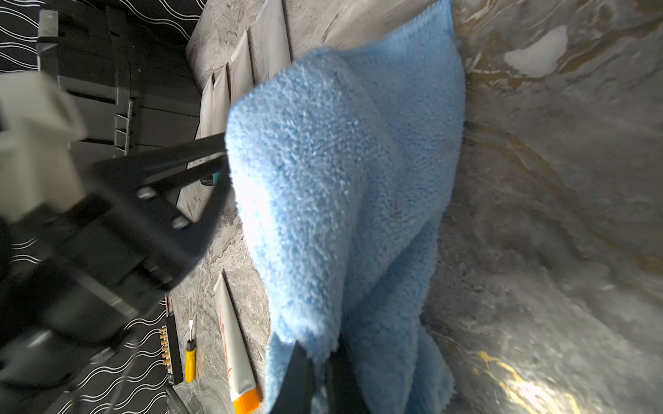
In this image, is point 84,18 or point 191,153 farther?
point 84,18

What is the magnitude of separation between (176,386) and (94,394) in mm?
188

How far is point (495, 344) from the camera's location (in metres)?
0.12

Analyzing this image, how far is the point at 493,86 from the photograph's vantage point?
0.390ft

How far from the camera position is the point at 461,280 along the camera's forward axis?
132 mm

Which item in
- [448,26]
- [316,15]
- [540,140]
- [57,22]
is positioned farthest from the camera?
[57,22]

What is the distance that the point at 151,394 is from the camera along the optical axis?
65.0 centimetres

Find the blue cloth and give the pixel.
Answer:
(341, 179)

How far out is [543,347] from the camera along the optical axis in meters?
0.11

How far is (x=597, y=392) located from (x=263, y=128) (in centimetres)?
17.0

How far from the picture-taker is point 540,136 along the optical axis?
0.11 metres

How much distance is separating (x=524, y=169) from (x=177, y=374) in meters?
0.75

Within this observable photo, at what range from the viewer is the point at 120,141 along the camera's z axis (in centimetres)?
36.1

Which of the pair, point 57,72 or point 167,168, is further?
point 57,72

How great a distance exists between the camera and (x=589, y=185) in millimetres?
98

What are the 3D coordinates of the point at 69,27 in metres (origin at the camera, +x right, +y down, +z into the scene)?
(-0.354, -0.230, 0.321)

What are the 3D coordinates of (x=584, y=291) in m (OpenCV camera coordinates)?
(0.113, 0.035, 0.100)

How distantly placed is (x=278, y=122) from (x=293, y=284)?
0.169 feet
